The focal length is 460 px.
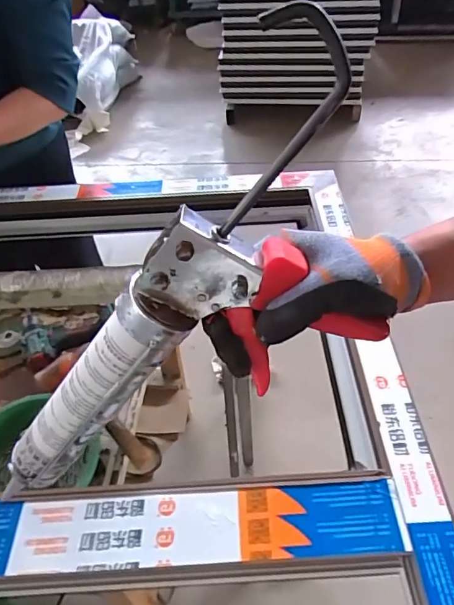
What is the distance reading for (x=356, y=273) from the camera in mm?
285

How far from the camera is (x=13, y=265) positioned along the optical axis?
1.195 m

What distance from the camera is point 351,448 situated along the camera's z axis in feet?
1.921

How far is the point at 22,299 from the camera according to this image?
2.634 ft

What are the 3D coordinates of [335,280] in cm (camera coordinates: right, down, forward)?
(6.7, -1.4, 28.2)

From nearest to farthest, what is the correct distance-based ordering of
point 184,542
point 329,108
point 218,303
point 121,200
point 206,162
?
point 329,108 < point 218,303 < point 184,542 < point 121,200 < point 206,162

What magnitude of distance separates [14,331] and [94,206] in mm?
374

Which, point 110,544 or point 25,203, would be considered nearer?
point 110,544

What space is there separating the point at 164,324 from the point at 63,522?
29.6 centimetres

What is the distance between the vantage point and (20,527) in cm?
47.8

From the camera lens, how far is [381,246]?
0.309 meters

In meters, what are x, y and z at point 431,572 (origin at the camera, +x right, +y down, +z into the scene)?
(0.184, 0.240, 0.435)

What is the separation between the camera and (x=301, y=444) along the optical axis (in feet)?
4.639

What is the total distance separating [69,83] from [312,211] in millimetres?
504

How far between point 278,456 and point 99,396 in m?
1.153

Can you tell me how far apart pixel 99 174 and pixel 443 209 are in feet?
5.980

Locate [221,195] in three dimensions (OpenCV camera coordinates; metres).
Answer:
(-0.009, -0.200, 0.842)

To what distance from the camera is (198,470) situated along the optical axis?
1.443 m

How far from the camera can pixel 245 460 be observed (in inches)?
54.53

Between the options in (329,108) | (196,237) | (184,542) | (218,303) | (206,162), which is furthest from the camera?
(206,162)

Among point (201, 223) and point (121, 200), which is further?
point (121, 200)

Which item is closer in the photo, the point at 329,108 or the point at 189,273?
the point at 329,108

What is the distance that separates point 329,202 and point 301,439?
0.840 m
